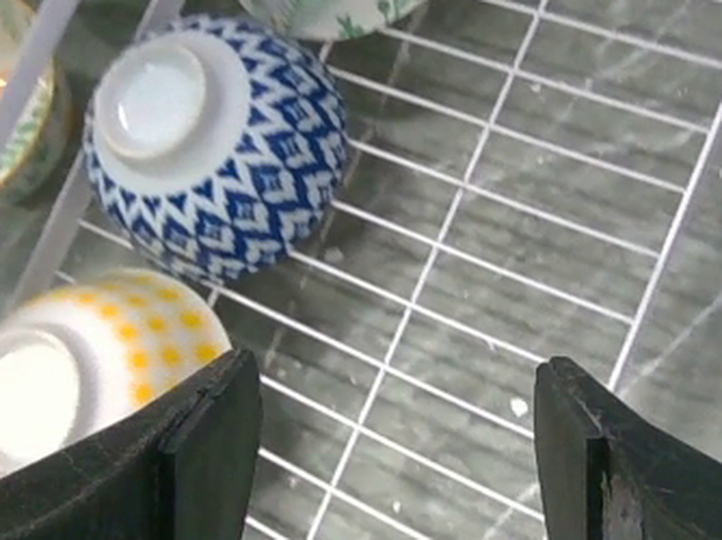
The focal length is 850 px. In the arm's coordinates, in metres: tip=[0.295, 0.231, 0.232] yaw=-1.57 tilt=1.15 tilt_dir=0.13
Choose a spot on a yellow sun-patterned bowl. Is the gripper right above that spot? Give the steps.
Yellow sun-patterned bowl: pixel (89, 353)
Going straight down, the gripper lands at: (573, 432)
Offset right in the picture ≈ -0.164 m
Offset up in the picture ≈ 0.025 m
Picture right, in the arm's axes = (cos(yaw), sin(yaw)) = (cos(-1.57), sin(-1.57)) = (0.001, -1.000)
Picture up, in the arm's axes = (-sin(yaw), cos(yaw)) = (1.000, 0.001)
Move = offset right × picture right + offset up × picture up = -0.164 × (0.001, -1.000) + 0.025 × (1.000, 0.001) = (0.025, 0.164) m
Target = tip + move = (0.295, 0.231) + (0.025, 0.164) = (0.320, 0.395) m
Distance to move = √(0.025² + 0.164²) = 0.166 m
Lined up (within 0.02 m)? 0.166 ≥ 0.02, so no
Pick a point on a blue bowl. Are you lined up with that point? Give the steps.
Blue bowl: pixel (212, 119)
Going straight down, the gripper lands at: (573, 432)
Offset right in the picture ≈ -0.118 m
Offset up in the picture ≈ 0.111 m
Picture right, in the arm's axes = (cos(yaw), sin(yaw)) = (cos(-1.57), sin(-1.57)) = (0.001, -1.000)
Picture up, in the arm's axes = (-sin(yaw), cos(yaw)) = (1.000, 0.001)
Move = offset right × picture right + offset up × picture up = -0.118 × (0.001, -1.000) + 0.111 × (1.000, 0.001) = (0.111, 0.118) m
Target = tip + move = (0.295, 0.231) + (0.111, 0.118) = (0.406, 0.349) m
Distance to move = √(0.111² + 0.118²) = 0.162 m
Lined up (within 0.02 m)? 0.162 ≥ 0.02, so no
